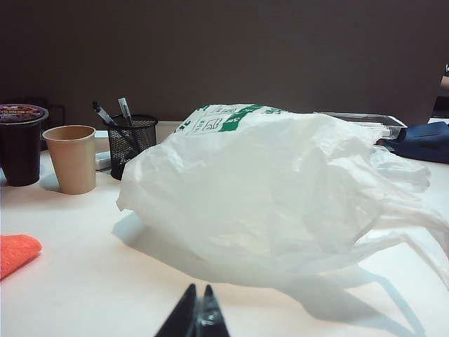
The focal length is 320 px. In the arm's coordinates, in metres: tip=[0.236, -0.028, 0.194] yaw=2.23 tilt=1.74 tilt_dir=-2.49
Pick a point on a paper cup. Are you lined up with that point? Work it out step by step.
Paper cup: at (71, 158)
Where the gripper would land if lowered vertically: below the picture
Gap right in the picture ≈ -0.226 m
Gap up in the picture ≈ 0.373 m
Picture right, in the arm's axes = (cos(yaw), sin(yaw)) = (cos(2.23), sin(2.23)) = (-0.612, 0.790)
Picture up, in the arm's axes = (-sin(yaw), cos(yaw)) = (-0.790, -0.612)
Move = gap right × picture right + gap up × picture up = -0.226 × (-0.612, 0.790) + 0.373 × (-0.790, -0.612) = (-0.156, -0.407) m
Target = tip + move = (0.236, -0.028) + (-0.156, -0.407) = (0.080, -0.435) m
Distance to move = √((-0.156)² + (-0.407)²) = 0.436 m
Lined up (within 0.02 m)? 0.436 ≥ 0.02, so no
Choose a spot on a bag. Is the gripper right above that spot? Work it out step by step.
Bag: at (280, 190)
Where the gripper would land if lowered vertically: below the picture
Gap right in the picture ≈ 0.059 m
Gap up in the picture ≈ 0.213 m
Picture right, in the arm's axes = (cos(yaw), sin(yaw)) = (cos(2.23), sin(2.23)) = (-0.612, 0.790)
Picture up, in the arm's axes = (-sin(yaw), cos(yaw)) = (-0.790, -0.612)
Move = gap right × picture right + gap up × picture up = 0.059 × (-0.612, 0.790) + 0.213 × (-0.790, -0.612) = (-0.204, -0.084) m
Target = tip + move = (0.236, -0.028) + (-0.204, -0.084) = (0.032, -0.112) m
Distance to move = √((-0.204)² + (-0.084)²) = 0.221 m
Lined up (within 0.02 m)? 0.221 ≥ 0.02, so no
